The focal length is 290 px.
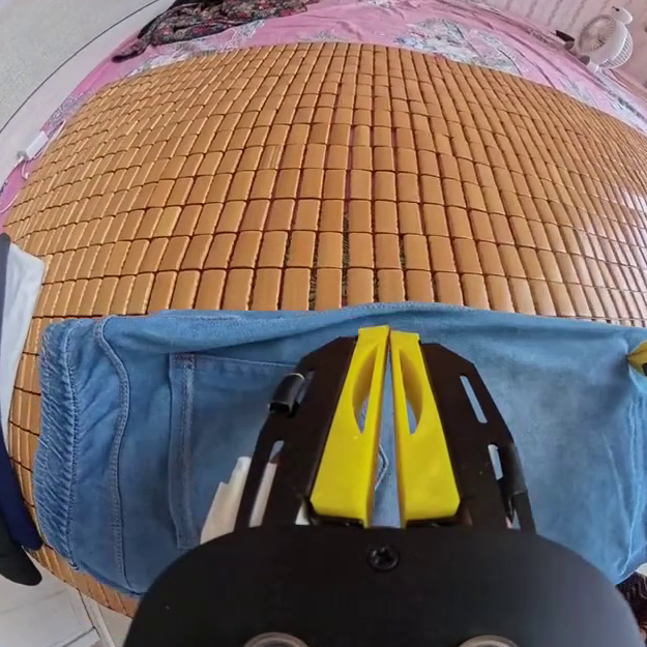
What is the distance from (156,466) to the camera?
19.0 cm

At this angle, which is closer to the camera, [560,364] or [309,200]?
[560,364]

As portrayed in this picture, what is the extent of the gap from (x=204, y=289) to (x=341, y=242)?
133 mm

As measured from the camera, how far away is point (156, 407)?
0.20 meters

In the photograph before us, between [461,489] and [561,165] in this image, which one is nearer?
[461,489]

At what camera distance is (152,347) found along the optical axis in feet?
0.70

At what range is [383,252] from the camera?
26.1 cm

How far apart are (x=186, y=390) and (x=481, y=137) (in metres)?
0.47

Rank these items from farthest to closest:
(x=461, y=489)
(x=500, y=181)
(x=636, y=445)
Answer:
(x=500, y=181) → (x=636, y=445) → (x=461, y=489)

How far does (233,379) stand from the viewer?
0.22 metres

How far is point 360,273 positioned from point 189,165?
0.27 m

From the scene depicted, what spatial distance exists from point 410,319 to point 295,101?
36.5cm

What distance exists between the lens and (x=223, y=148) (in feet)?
1.09

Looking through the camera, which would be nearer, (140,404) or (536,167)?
(140,404)

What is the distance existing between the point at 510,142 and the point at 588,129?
293 mm

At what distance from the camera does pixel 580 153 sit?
1.068 feet

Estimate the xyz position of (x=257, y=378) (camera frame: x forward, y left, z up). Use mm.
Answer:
(219, 51, -41)

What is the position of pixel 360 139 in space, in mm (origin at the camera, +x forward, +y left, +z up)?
(320, -36, 228)

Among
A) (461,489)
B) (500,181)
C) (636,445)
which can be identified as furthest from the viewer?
(500,181)

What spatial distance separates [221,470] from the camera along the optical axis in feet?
0.61

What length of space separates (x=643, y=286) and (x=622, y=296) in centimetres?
6.9

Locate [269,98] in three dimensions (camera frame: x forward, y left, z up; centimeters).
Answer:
(37.0, 10.0, 33.4)

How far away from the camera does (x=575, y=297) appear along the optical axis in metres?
0.23
